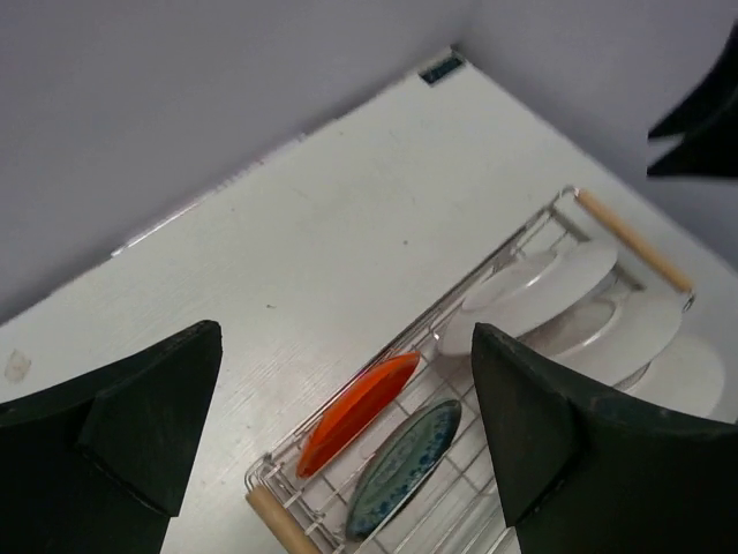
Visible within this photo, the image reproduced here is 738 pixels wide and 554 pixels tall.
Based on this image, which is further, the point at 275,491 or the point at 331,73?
the point at 331,73

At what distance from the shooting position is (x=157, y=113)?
460 millimetres

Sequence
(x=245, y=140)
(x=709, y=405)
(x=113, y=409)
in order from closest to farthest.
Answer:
(x=113, y=409), (x=709, y=405), (x=245, y=140)

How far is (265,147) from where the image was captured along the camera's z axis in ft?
2.102

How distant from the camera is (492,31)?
81.4 centimetres

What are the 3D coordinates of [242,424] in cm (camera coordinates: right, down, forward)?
(-12.6, 15.2, 48.2)

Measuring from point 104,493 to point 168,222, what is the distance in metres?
0.535

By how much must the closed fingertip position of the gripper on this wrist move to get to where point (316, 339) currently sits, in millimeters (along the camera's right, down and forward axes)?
(-47, 52, 389)

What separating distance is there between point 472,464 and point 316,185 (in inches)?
16.10

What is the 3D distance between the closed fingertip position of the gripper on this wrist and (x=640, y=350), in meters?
0.312

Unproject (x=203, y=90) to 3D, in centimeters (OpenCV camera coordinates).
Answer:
(-16.9, -20.6, 48.5)

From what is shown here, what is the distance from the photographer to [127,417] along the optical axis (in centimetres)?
9.1

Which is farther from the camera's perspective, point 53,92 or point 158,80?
point 158,80

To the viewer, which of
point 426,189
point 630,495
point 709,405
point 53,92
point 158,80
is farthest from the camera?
point 426,189

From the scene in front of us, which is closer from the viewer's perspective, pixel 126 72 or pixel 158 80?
pixel 126 72

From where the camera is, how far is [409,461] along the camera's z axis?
43.1 cm

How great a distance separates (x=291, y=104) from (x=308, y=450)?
46.2cm

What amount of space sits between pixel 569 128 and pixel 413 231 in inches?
16.15

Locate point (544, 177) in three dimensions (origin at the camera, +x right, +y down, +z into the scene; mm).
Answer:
(299, -169, 730)

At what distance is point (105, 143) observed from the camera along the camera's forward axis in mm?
439

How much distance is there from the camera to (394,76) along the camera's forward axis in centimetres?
77.2

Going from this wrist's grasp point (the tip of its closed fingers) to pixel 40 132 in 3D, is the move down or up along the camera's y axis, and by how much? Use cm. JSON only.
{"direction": "up", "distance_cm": 14.4}

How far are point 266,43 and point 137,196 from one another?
0.749 ft

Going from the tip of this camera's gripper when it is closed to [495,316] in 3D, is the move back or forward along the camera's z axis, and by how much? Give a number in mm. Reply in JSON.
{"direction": "forward", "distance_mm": 260}

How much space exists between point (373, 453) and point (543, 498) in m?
0.413

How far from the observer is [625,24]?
0.665m

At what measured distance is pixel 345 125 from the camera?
2.288 feet
